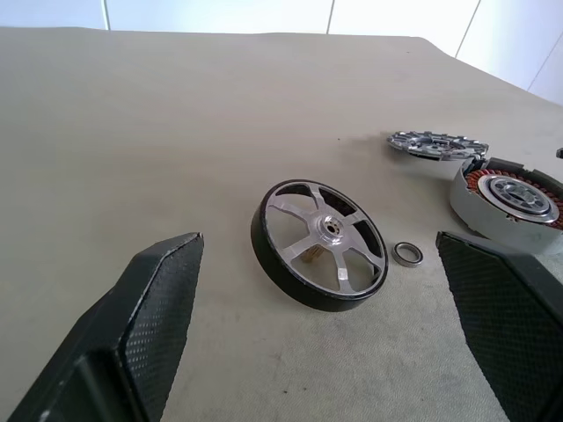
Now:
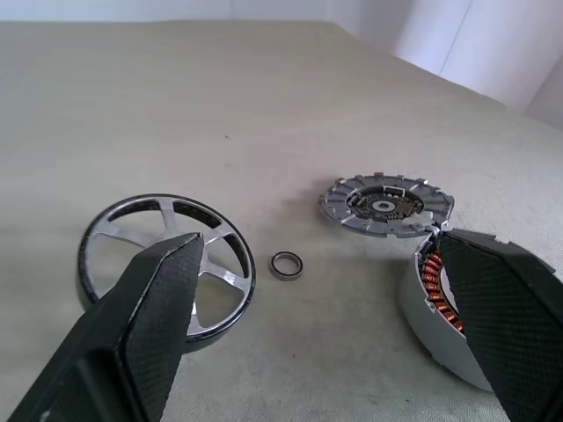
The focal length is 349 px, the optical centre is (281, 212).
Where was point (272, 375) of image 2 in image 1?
[405, 341]
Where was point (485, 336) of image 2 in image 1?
on the gripper
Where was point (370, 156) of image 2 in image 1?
hidden
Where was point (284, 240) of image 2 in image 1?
[402, 233]
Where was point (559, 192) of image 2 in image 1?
out of view
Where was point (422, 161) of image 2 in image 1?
hidden
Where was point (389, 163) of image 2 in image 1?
hidden
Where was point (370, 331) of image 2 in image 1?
hidden
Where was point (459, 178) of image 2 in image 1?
out of view
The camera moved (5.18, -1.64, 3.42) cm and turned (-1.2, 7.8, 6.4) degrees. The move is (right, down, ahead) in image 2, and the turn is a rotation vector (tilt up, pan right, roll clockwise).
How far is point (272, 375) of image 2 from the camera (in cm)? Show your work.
In image 1: (405, 341)
Lens distortion: small
With the camera's turn undone = (405, 341) rotated by (1.2, -7.8, -6.4) degrees = (365, 316)
Shift in x = 365 − 272 = 93 px
Pixels from centre = 365 − 281 = 84 px
Depth = (focal length × move right − pixels from centre × move ahead) / shift = (349 × 5.18 − 84 × 3.42) / 93 = (1807.82 − 287.28) / 93 = 1520.54 / 93 = 16.3 cm
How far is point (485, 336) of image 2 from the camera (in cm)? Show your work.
In image 1: it moves with the camera, so can't triangulate
Depth by eye ≈ 8.0 cm
